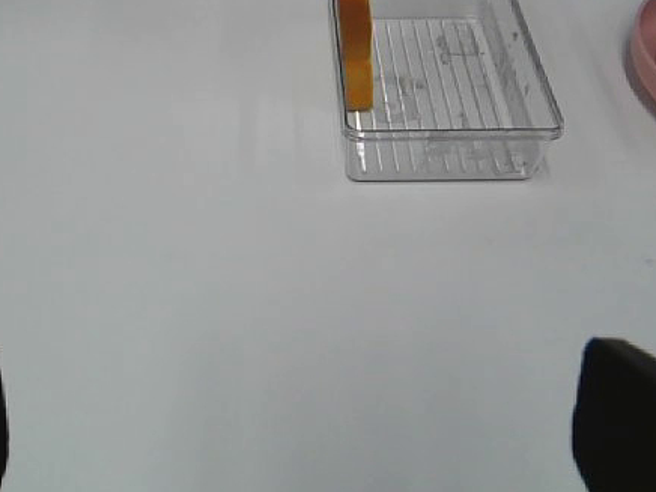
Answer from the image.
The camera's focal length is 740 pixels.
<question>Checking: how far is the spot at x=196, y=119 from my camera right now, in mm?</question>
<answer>506 millimetres</answer>
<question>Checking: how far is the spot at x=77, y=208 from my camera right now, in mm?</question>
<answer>452 millimetres</answer>
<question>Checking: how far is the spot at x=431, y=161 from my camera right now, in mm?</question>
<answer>471 millimetres</answer>
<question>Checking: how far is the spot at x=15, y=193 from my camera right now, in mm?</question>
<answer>457 millimetres</answer>
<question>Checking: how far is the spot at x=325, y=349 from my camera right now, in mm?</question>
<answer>402 millimetres</answer>
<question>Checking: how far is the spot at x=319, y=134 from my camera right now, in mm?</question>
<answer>503 millimetres</answer>
